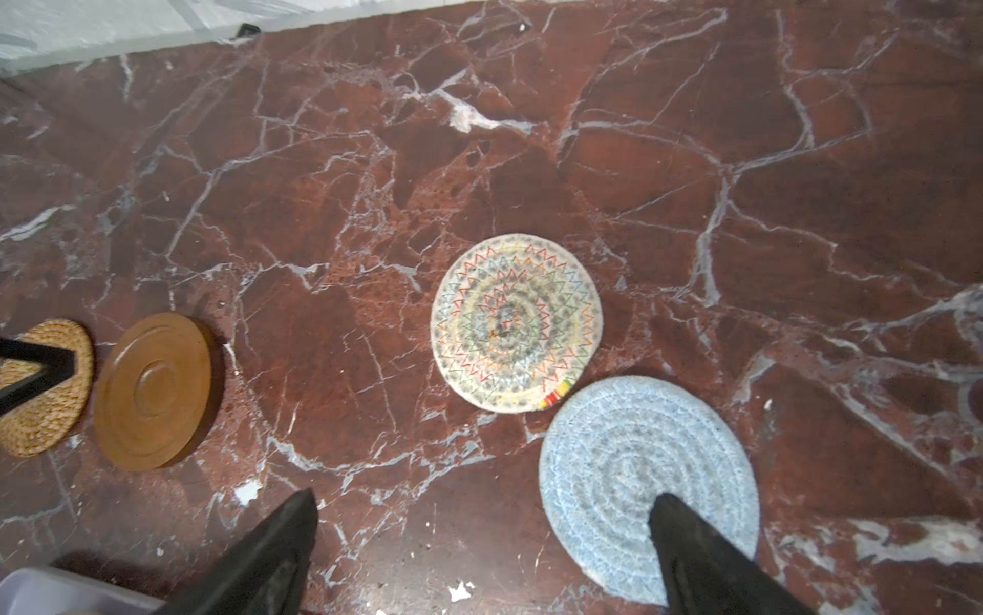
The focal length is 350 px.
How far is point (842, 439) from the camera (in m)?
0.17
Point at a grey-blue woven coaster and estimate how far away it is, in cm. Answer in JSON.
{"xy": [645, 480], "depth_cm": 18.4}
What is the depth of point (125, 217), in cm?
32.0
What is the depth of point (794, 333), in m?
0.19
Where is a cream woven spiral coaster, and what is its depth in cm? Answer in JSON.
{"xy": [515, 322], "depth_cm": 21.7}
